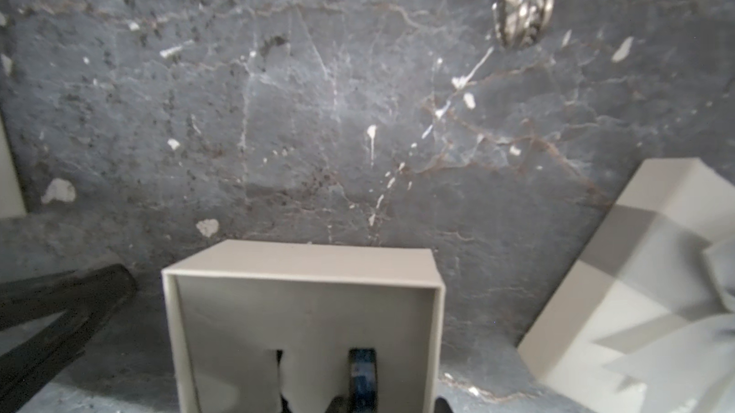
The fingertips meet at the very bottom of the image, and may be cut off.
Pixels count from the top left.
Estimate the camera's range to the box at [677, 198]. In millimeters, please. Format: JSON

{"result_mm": 84}

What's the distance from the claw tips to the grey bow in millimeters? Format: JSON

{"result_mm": 102}

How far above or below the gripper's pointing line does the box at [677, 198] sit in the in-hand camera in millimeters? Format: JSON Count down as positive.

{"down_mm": -59}

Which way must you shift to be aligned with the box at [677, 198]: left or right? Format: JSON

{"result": "right"}

